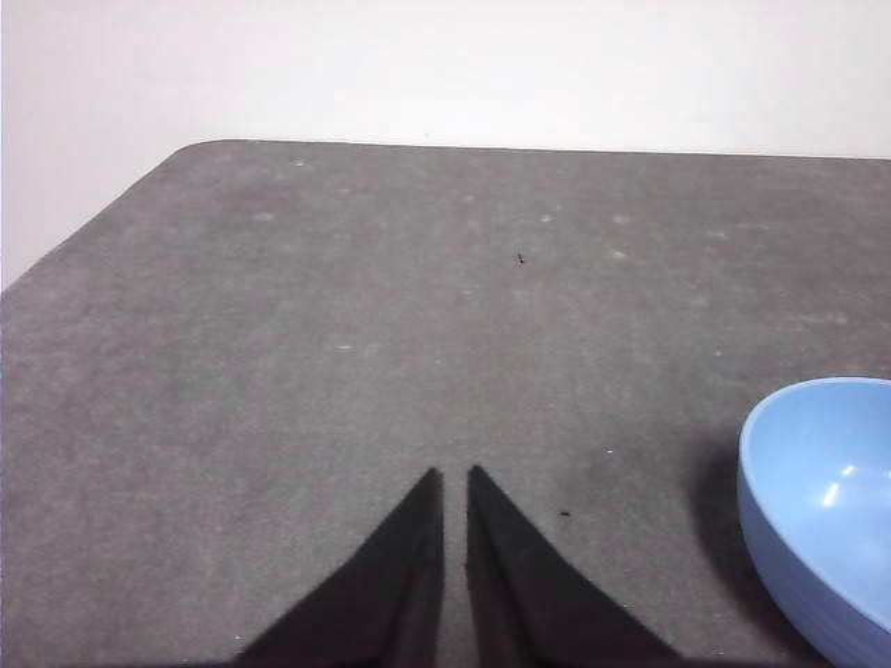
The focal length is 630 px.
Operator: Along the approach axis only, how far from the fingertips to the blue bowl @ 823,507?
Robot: 12cm
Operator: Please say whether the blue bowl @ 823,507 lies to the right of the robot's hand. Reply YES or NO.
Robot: YES
